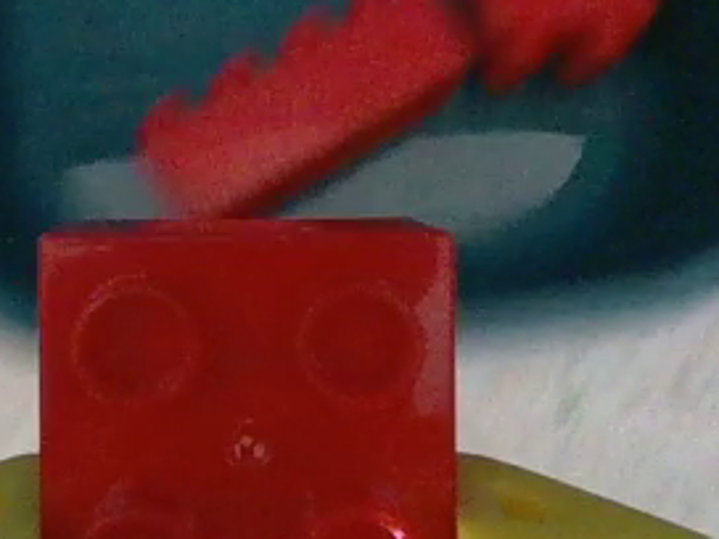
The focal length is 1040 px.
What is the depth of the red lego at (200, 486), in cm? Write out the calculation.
Actual size ≈ 2.9 cm
Edges: (43, 486), (455, 486)
Size in the image = 455 − 43 = 412 px
Distance = focal length × actual size / size in the image = 1040 × 2.9 / 412 = 7.3 cm
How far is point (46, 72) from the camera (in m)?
0.227
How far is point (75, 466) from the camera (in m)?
0.073
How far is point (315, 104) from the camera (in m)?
0.193
